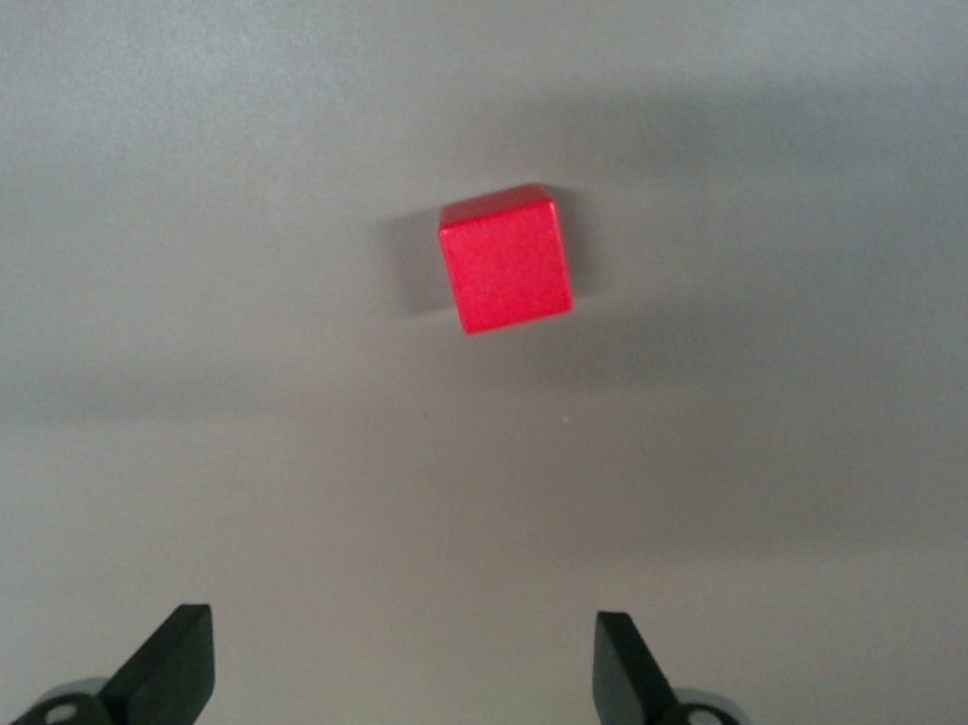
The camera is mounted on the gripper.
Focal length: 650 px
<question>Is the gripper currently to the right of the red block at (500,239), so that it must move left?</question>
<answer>no</answer>
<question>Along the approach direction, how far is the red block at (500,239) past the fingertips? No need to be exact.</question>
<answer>approximately 12 centimeters</answer>
